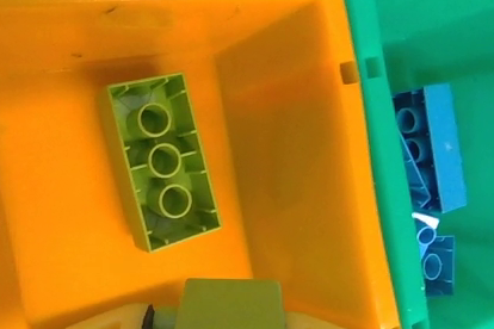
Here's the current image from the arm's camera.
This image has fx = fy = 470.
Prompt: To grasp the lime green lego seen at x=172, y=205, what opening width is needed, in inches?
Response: approx. 1.2 in

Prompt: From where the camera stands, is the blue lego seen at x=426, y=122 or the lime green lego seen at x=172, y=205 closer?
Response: the lime green lego

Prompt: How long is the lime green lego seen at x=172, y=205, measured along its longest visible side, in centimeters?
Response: approx. 6.3 cm

